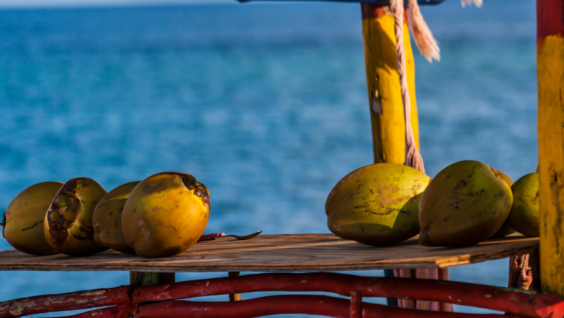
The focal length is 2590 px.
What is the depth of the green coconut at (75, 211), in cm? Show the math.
Edges: (75, 177), (75, 255)
Real span ≈ 16.1 cm
Apparent span = 255 - 177 = 78 px
Depth = focal length * real span / apparent span = 2590 * 16.1 / 78 = 534.6 cm
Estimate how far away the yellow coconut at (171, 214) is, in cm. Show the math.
Edges: (121, 214), (209, 214)
Real span ≈ 17.7 cm
Apparent span = 209 - 121 = 88 px
Depth = focal length * real span / apparent span = 2590 * 17.7 / 88 = 520.9 cm
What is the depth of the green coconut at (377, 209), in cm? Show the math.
Edges: (324, 205), (418, 205)
Real span ≈ 19.0 cm
Apparent span = 418 - 324 = 94 px
Depth = focal length * real span / apparent span = 2590 * 19.0 / 94 = 523.5 cm
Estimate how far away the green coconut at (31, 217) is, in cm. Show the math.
Edges: (40, 182), (40, 255)
Real span ≈ 15.3 cm
Apparent span = 255 - 182 = 73 px
Depth = focal length * real span / apparent span = 2590 * 15.3 / 73 = 542.8 cm
